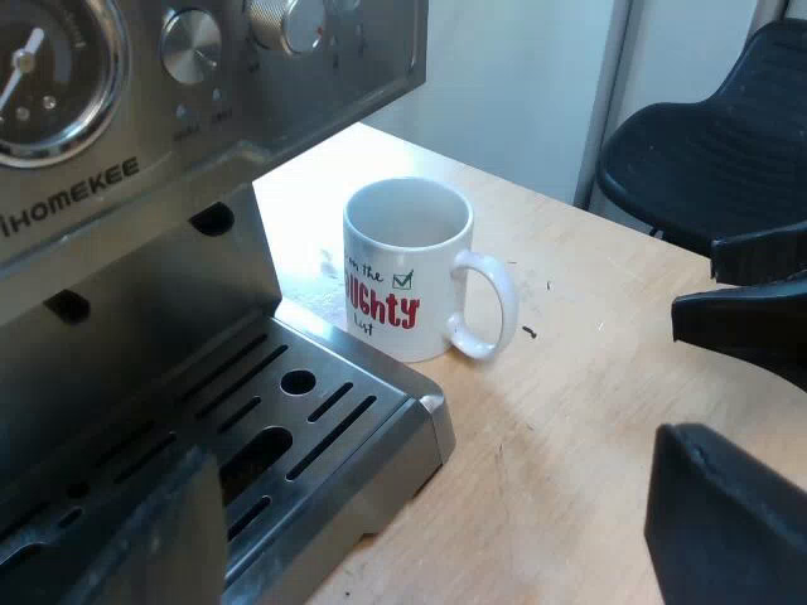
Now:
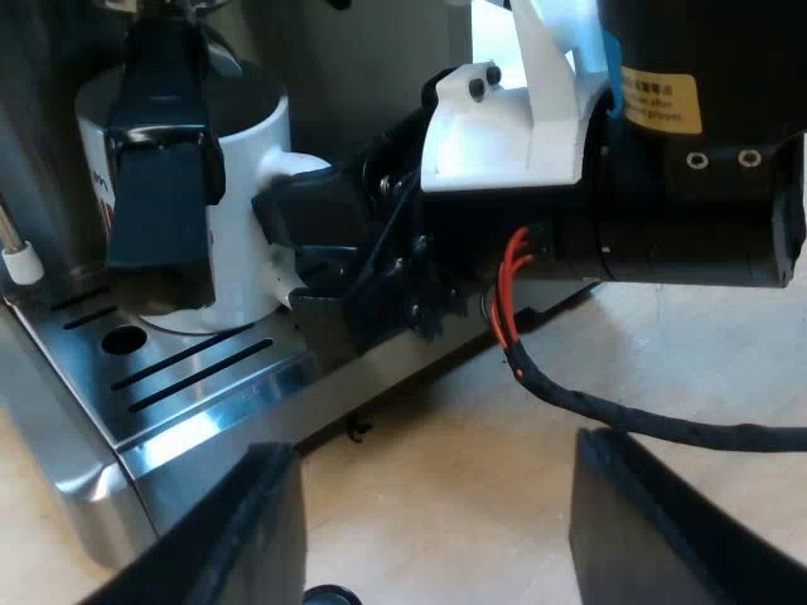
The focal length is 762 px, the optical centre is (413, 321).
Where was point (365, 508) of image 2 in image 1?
out of view
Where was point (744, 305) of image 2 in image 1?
[582, 460]
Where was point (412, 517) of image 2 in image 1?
out of view
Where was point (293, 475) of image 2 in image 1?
on the gripper
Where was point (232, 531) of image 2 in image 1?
on the gripper
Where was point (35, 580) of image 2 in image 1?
out of view
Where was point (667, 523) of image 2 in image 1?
on the gripper
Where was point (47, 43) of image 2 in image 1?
out of view
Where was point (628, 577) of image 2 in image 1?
on the gripper
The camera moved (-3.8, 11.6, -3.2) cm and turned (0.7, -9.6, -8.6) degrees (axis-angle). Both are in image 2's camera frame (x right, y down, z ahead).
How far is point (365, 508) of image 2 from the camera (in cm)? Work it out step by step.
Match in image 1: out of view, so can't triangulate
Depth by eye ≈ 33.9 cm
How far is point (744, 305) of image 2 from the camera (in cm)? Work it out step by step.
Match in image 1: (582, 460)
Lens distortion: small
With the camera's turn undone = (582, 460) rotated by (-0.7, 9.6, 8.6) degrees = (697, 512)
Disparity in y = 512 - 305 = 207 px
Pixels from centre = 512 - 321 = 191 px
Depth = (focal length · move down - pixels from centre · move ahead) / disparity = (762 · 11.6 - 191 · (-3.2)) / 207 = (8839.2 - (-611.2)) / 207 = 9450.4 / 207 = 45.7 cm
